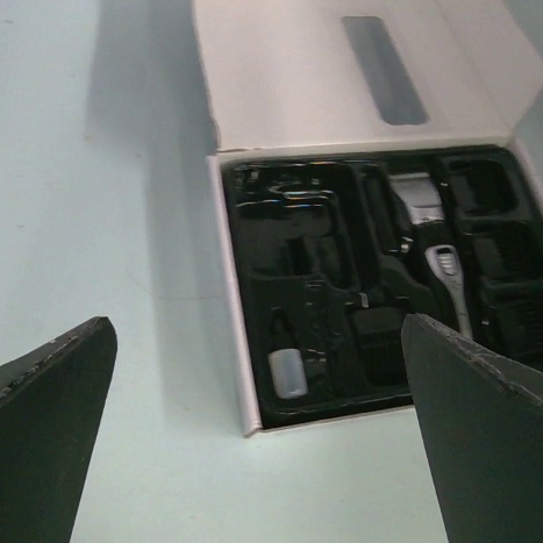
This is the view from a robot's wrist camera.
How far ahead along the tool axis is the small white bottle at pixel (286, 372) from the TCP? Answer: Around 7.8 cm
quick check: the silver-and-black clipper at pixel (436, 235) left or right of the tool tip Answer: Right
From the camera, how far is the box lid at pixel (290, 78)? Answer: Around 43.9 cm
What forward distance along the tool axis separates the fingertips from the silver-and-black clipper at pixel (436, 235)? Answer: Around 19.1 cm
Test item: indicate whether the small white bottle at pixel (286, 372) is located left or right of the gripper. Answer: Right
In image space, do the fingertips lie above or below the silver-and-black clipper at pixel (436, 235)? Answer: Below
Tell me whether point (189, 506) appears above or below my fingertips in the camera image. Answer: Below
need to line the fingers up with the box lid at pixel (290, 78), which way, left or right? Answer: Right
